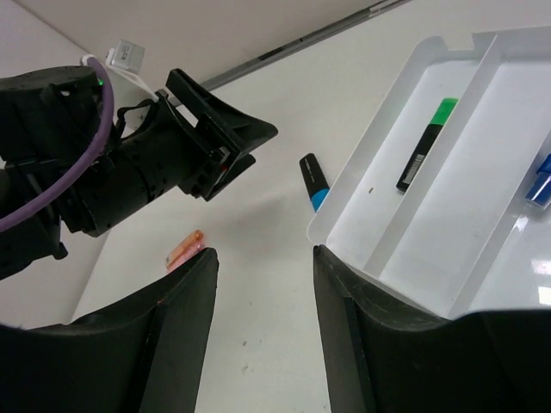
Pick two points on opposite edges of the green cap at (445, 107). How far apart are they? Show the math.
True size: about 3.1 cm
Opposite edges: (437, 124), (451, 98)
Size in pixels = sqrt((451 - 437)^2 + (124 - 98)^2) = 30 px
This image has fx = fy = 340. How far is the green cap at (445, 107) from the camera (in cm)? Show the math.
Depth = focal length * true size / size in pixels = 340 * 3.1 / 30 = 35.1 cm
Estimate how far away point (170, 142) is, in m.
0.29
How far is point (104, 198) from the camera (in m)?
0.25
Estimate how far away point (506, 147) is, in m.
0.30
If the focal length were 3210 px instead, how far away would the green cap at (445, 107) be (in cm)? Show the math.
Depth = focal length * true size / size in pixels = 3210 * 3.1 / 30 = 331.7 cm
